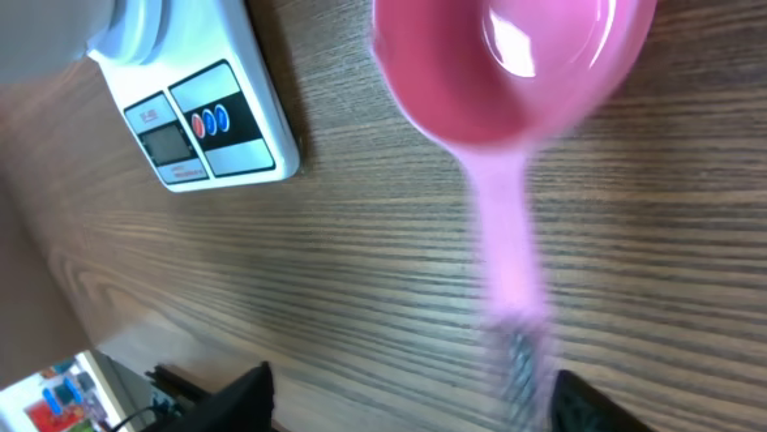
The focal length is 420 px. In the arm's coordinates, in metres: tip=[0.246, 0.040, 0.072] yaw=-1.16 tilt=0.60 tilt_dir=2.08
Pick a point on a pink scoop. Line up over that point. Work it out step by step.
Pink scoop: pixel (502, 67)
Where the gripper would land: (544, 238)
Gap right in the picture ≈ -0.021 m
Gap up in the picture ≈ 0.059 m
Picture right, in the arm's axes = (cos(yaw), sin(yaw)) = (cos(-1.16), sin(-1.16)) = (0.399, -0.917)
Picture up, in the arm's axes = (-sin(yaw), cos(yaw)) = (0.917, 0.399)
Move = gap right × picture right + gap up × picture up = -0.021 × (0.399, -0.917) + 0.059 × (0.917, 0.399) = (0.046, 0.043) m
New position = tip + move = (0.246, 0.040) + (0.046, 0.043) = (0.292, 0.083) m
Distance to move = √(0.046² + 0.043²) = 0.063 m
Lined up to begin with (within 0.02 m)? 0.063 ≥ 0.02, so no
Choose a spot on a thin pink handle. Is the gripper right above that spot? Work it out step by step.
Thin pink handle: pixel (517, 302)
Where the gripper would land: (544, 238)
Gap right in the picture ≈ -0.007 m
Gap up in the picture ≈ -0.032 m
Picture right, in the arm's axes = (cos(yaw), sin(yaw)) = (cos(-1.16), sin(-1.16)) = (0.399, -0.917)
Picture up, in the arm's axes = (-sin(yaw), cos(yaw)) = (0.917, 0.399)
Move = gap right × picture right + gap up × picture up = -0.007 × (0.399, -0.917) + (-0.032) × (0.917, 0.399) = (-0.032, -0.006) m
New position = tip + move = (0.246, 0.040) + (-0.032, -0.006) = (0.214, 0.034) m
Distance to move = √((-0.032)² + (-0.006)²) = 0.033 m
Lined up (within 0.02 m)? 0.033 ≥ 0.02, so no
